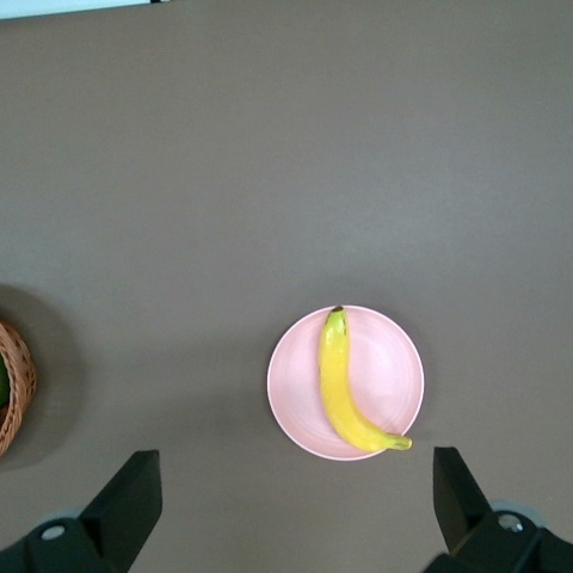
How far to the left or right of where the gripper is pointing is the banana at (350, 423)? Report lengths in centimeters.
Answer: Roughly 4.3 cm to the right.
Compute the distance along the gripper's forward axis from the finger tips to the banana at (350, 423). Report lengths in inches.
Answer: 15.6 in ahead.
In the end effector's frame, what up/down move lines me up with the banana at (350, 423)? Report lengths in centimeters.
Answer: Move 15.5 cm down.
